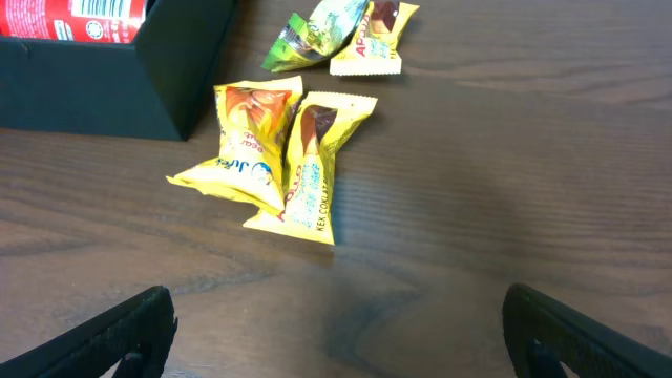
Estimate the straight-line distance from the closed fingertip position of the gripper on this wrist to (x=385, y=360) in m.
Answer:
0.097

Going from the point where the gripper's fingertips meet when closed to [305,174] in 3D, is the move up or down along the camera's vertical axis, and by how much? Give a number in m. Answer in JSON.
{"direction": "up", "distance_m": 0.042}

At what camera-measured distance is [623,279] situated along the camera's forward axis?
0.198 meters

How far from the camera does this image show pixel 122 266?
19.2 centimetres

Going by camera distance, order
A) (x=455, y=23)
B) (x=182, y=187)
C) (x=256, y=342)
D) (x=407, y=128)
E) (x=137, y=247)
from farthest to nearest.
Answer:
(x=455, y=23) → (x=407, y=128) → (x=182, y=187) → (x=137, y=247) → (x=256, y=342)

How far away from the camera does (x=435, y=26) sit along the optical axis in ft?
1.056

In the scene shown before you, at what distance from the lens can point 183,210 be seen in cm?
21.2

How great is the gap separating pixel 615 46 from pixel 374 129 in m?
0.258

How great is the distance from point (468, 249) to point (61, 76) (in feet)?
0.852

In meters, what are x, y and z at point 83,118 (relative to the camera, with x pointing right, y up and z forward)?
(-0.168, 0.047, 0.227)

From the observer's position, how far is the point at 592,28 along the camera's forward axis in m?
0.329

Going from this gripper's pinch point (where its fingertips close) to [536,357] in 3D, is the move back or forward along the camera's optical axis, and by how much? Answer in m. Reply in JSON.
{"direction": "back", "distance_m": 0.017}

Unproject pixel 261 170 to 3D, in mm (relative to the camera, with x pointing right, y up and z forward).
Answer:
(-39, 9, 187)

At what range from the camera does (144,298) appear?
0.085m

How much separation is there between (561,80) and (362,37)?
17.6 cm

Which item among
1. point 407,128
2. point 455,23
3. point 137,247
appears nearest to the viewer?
point 137,247

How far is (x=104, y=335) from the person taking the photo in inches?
2.79

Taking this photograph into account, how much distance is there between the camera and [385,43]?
26.4cm

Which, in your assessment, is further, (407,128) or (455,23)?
(455,23)

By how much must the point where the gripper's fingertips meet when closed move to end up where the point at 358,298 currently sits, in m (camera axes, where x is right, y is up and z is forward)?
(0.014, -0.026, 0.093)

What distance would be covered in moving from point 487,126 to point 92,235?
0.909ft

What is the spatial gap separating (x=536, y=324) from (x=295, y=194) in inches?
5.48

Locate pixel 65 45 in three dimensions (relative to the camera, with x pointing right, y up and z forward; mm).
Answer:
(-139, 74, 176)

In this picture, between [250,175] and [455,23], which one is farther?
[455,23]

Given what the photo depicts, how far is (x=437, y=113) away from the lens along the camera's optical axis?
0.861 feet

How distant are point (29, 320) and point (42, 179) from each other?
0.306 feet
